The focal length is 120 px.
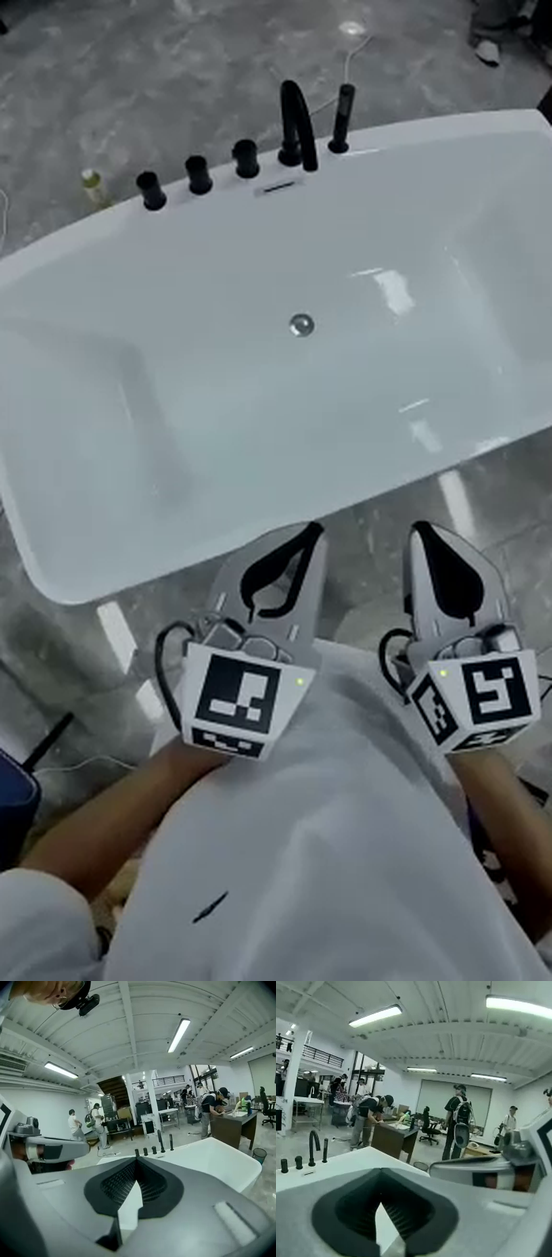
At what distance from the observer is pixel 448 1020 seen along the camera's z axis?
6.465 feet

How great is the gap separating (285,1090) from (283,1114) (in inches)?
26.34

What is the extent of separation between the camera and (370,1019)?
64.34 inches

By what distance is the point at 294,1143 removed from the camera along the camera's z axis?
148.7 cm

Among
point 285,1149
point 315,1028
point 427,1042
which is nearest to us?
point 285,1149

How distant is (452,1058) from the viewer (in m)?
3.837

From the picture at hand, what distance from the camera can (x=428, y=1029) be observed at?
2208mm

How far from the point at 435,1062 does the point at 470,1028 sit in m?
2.217

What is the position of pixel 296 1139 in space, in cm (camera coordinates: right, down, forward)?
(-228.6, 46.0, 161.4)

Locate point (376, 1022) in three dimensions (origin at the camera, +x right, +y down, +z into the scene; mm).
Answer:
(-757, -2257, 2181)

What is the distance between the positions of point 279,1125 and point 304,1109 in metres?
1.196

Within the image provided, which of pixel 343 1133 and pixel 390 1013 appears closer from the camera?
pixel 390 1013

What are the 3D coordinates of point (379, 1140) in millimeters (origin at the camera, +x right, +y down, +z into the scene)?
(-455, 298, 1567)

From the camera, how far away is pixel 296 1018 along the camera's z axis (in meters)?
1.244

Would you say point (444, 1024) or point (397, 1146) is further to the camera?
point (444, 1024)

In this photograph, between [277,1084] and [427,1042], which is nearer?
[277,1084]

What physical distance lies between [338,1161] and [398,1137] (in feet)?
2.650

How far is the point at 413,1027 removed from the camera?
227.8cm

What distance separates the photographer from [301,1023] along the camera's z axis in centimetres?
140.7

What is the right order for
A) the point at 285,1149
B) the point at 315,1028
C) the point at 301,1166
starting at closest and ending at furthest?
the point at 301,1166 → the point at 285,1149 → the point at 315,1028

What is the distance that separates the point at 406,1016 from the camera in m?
1.974

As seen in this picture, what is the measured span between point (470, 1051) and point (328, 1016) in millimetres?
3797

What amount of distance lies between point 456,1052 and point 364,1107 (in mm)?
3141
